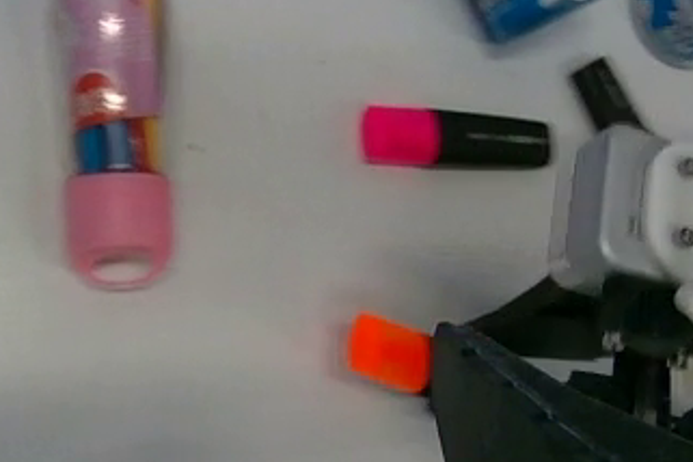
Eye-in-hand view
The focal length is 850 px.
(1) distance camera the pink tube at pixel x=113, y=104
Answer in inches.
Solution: 12.8in
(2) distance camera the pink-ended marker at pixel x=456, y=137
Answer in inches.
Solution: 15.8in
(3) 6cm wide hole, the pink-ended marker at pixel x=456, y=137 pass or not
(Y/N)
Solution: Y
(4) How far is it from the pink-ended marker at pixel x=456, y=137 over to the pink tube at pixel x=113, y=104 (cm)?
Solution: 16.9cm
